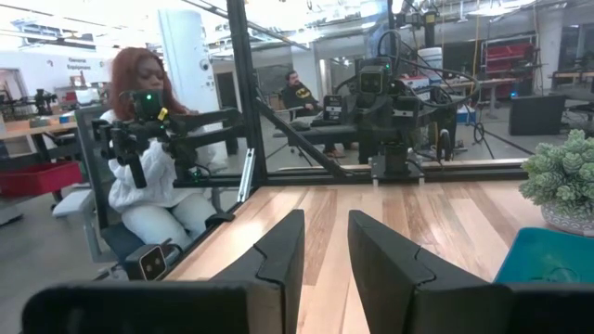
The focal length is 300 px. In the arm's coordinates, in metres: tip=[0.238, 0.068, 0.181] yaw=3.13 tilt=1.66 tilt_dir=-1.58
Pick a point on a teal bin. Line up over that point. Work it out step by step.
Teal bin: at (549, 256)
Going straight down, the gripper lands: below the picture
Offset right in the picture ~ 0.263 m
Offset up in the picture ~ 0.199 m
Picture right, in the arm's axes = (cos(yaw), sin(yaw)) = (cos(3.13), sin(3.13)) = (-1.000, 0.012)
Picture up, in the arm's axes = (-sin(yaw), cos(yaw)) = (-0.012, -1.000)
Move = offset right * picture right + offset up * picture up = 0.263 * (-1.000, 0.012) + 0.199 * (-0.012, -1.000) = (-0.265, -0.196) m
Goal = tip + move = (0.238, 0.068) + (-0.265, -0.196) = (-0.027, -0.128) m
Distance to move = sqrt((-0.265)**2 + (-0.196)**2) = 0.330 m
Lined up before the move (within 0.02 m)? 0.330 >= 0.02, so no
